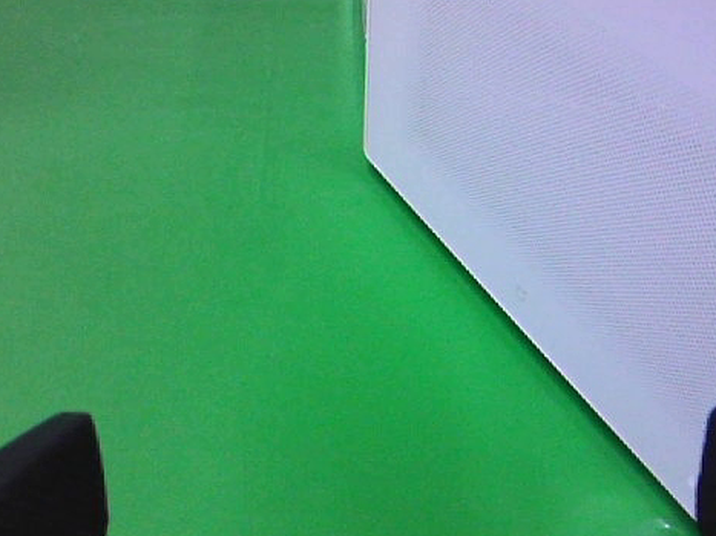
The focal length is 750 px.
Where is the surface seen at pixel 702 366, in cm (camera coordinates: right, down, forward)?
(15.3, 4.4, 32.9)

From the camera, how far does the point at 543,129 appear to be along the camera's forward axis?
0.364 m

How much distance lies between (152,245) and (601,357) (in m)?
0.296

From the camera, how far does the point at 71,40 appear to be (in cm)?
66.6

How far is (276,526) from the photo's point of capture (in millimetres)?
386

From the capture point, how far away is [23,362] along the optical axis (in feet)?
1.482

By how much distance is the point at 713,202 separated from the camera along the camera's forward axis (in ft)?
0.952

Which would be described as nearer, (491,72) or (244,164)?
(491,72)

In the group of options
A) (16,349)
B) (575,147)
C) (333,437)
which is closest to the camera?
(575,147)

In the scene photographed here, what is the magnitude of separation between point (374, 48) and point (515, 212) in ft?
0.482

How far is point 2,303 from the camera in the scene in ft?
1.573

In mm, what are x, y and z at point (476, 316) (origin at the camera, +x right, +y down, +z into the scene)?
(74, 30, 470)

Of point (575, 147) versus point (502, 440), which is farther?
point (502, 440)

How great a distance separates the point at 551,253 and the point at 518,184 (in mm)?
41

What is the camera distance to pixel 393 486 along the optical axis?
0.399 m

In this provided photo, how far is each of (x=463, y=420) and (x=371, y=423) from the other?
52 millimetres

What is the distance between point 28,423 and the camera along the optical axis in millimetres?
425

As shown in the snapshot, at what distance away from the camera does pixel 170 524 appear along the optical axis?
388mm

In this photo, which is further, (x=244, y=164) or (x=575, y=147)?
(x=244, y=164)

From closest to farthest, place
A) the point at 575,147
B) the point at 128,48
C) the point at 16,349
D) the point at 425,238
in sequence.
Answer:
the point at 575,147 → the point at 16,349 → the point at 425,238 → the point at 128,48

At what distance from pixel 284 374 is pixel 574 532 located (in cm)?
18.1

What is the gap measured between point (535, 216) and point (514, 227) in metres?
0.024

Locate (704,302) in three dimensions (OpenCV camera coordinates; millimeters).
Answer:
(147, 15, 315)
